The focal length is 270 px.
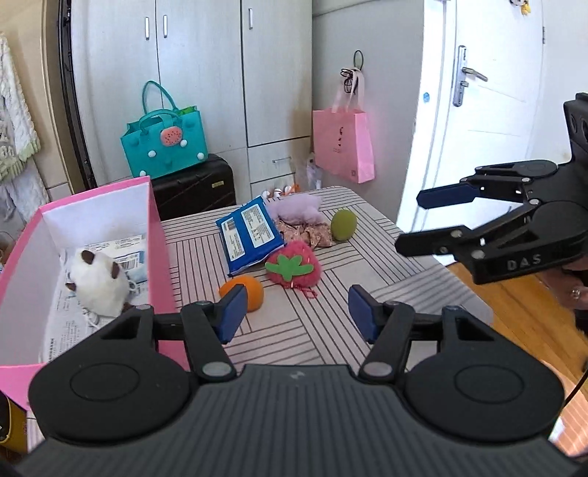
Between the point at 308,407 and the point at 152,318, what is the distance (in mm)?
69

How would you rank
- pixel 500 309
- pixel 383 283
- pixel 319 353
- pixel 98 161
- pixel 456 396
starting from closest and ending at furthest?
pixel 456 396 < pixel 319 353 < pixel 383 283 < pixel 98 161 < pixel 500 309

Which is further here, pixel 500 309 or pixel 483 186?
pixel 500 309

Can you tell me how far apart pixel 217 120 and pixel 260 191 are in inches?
17.19

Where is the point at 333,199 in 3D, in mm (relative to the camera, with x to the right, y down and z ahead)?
(73, -52, 525)

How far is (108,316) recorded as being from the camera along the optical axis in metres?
0.256

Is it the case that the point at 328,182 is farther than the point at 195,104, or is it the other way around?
the point at 328,182

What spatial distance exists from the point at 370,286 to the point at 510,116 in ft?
3.856

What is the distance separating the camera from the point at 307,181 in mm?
1360

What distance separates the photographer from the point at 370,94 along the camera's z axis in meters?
0.893

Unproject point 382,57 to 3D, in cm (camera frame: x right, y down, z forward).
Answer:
(29.7, -58.2, 77.8)

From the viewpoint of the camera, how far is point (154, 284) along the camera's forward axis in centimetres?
20.1

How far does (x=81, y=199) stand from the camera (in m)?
0.312

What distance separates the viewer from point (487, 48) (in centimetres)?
66.0

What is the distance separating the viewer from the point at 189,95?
95.8 centimetres

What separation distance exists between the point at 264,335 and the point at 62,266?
35.3cm

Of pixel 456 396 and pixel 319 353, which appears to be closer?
pixel 456 396

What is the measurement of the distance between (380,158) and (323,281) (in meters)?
0.734

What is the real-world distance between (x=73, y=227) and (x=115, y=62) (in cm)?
81.4

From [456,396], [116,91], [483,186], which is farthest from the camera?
[116,91]

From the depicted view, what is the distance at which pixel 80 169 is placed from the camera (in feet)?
2.254

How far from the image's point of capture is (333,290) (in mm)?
331

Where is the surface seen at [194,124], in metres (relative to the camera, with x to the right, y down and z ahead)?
(-0.359, -0.362, 0.875)
